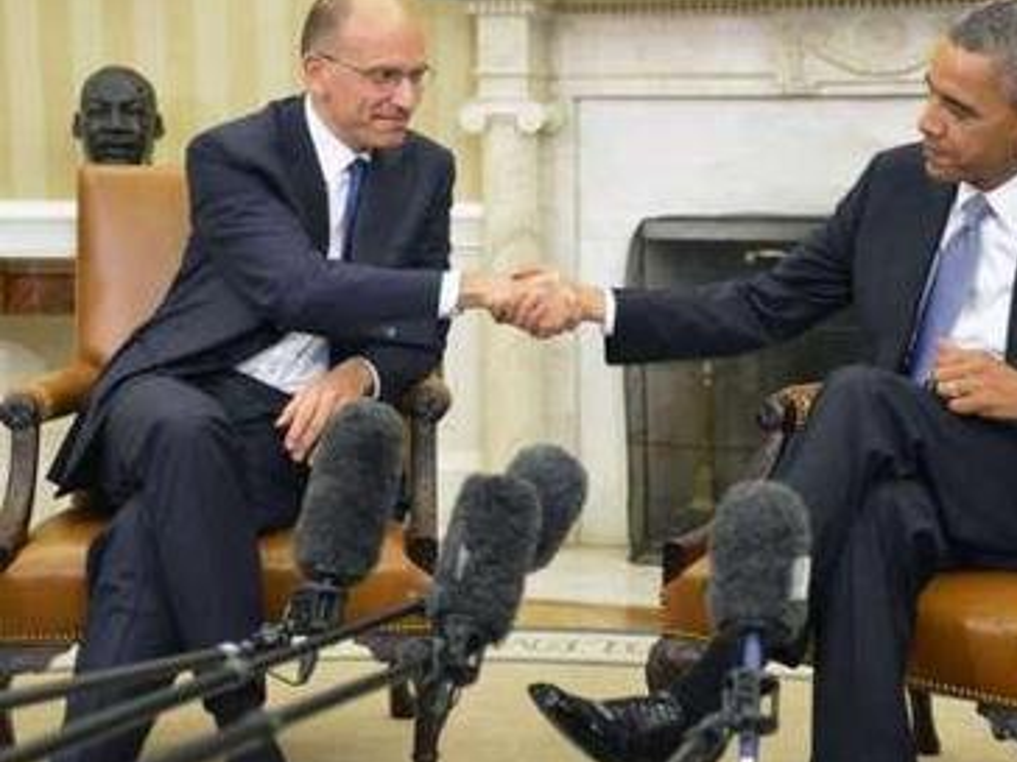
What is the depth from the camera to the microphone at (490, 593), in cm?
267.7
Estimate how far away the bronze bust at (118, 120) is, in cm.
571.7
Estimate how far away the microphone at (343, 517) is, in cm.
290.6
